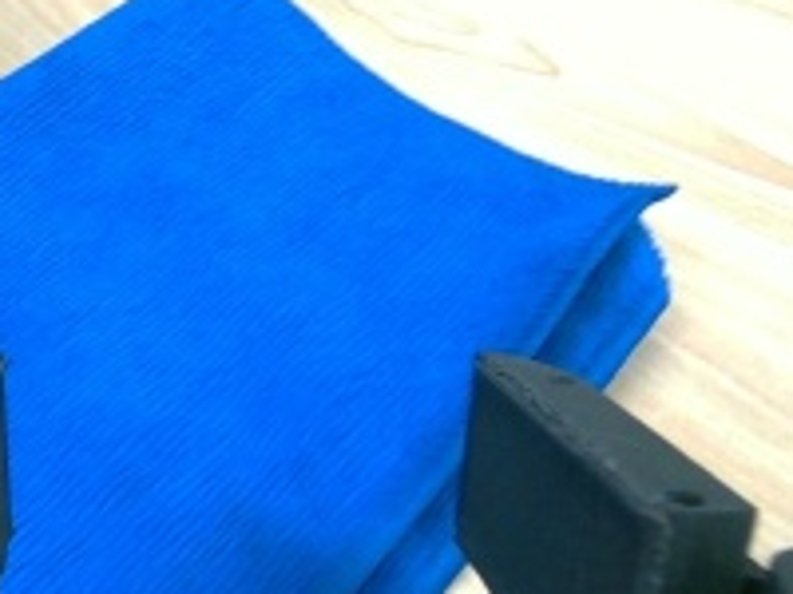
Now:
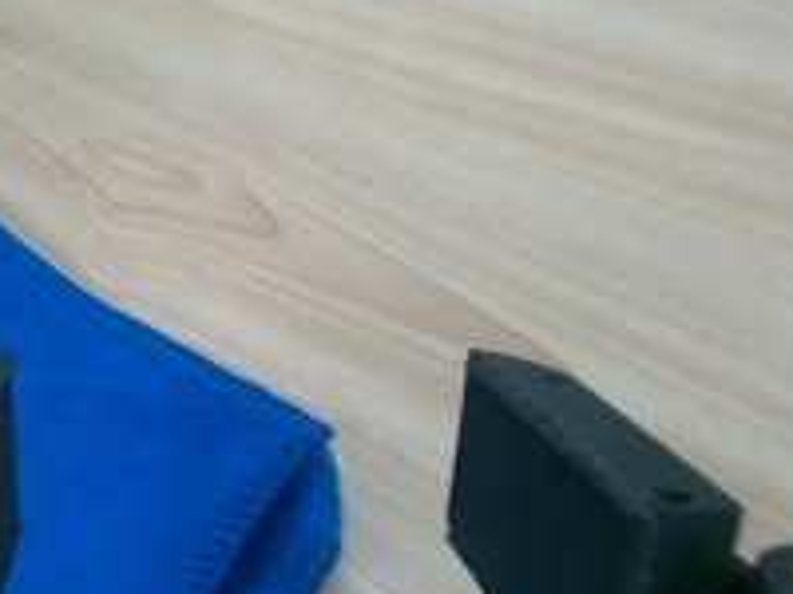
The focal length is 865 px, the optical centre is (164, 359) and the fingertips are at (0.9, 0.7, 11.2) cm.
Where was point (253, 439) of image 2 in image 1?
[577, 206]
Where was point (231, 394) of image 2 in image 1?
[548, 173]
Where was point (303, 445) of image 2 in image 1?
[630, 209]
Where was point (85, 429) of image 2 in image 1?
[407, 196]
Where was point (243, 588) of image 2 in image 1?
[582, 323]
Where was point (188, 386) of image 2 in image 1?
[504, 166]
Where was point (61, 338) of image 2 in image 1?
[374, 123]
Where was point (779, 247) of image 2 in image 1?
out of view
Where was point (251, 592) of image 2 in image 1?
[589, 322]
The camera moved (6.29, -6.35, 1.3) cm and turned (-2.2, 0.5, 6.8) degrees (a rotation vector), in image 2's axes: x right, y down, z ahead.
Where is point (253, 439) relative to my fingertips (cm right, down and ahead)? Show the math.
Match in image 1: (577, 206)
Lens distortion: small
Corrected for the turn = (577, 206) rotated by (2.2, -0.5, -6.8) degrees = (548, 124)
Parallax in y = 124 - 439 = -315 px
Pixels from centre = 124 - 359 = -235 px
Depth = (focal length * move down - pixels from centre * move ahead) / parallax = (865 * (-6.35) - (-235) * 1.3) / (-315) = (-5492.75 - (-305.5)) / (-315) = -5187.25 / (-315) = 16.5 cm
Right of the camera = (x - centre x) * depth / focal length = (253 - 164) * 16.5 / 865 = 1.7 cm
Down from the camera = (y - centre y) * depth / focal length = (439 - 359) * 16.5 / 865 = 1.5 cm
Offset = (right, down, depth) - fingertips = (1.7, 1.5, 16.5) - (0.9, 0.7, 11.2) = (0.8, 0.8, 5.3) cm
Between the fingers? no
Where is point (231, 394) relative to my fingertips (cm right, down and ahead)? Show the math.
Match in image 1: (548, 173)
Lens distortion: small
Corrected for the turn = (548, 173) rotated by (2.2, -0.5, -6.8) degrees = (516, 95)
Parallax in y = 95 - 394 = -299 px
Pixels from centre = 95 - 359 = -264 px
Depth = (focal length * move down - pixels from centre * move ahead) / parallax = (865 * (-6.35) - (-264) * 1.3) / (-299) = (-5492.75 - (-343.2)) / (-299) = -5149.55 / (-299) = 17.2 cm
Right of the camera = (x - centre x) * depth / focal length = (231 - 164) * 17.2 / 865 = 1.3 cm
Down from the camera = (y - centre y) * depth / focal length = (394 - 359) * 17.2 / 865 = 0.7 cm
Offset = (right, down, depth) - fingertips = (1.3, 0.7, 17.2) - (0.9, 0.7, 11.2) = (0.4, 0.0, 6.0) cm
Between the fingers? no
